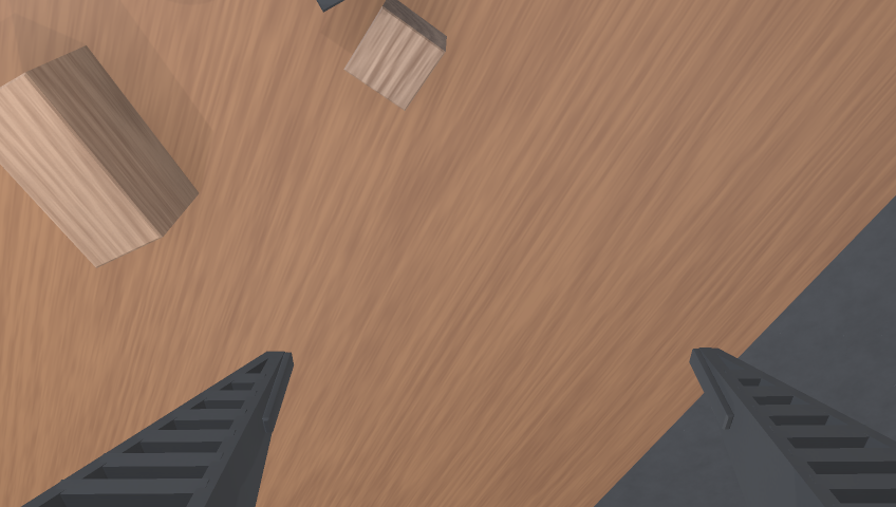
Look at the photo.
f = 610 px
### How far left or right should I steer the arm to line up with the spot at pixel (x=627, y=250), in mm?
Should be 100mm right.

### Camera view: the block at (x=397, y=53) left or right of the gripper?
Easy: left.

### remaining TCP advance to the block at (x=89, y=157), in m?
That'd be 0.154m.

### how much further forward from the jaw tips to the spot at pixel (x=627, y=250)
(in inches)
That'd be 8.0in.

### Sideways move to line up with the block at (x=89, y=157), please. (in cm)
Just about 18.4cm left.

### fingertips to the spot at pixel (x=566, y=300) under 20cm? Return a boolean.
False

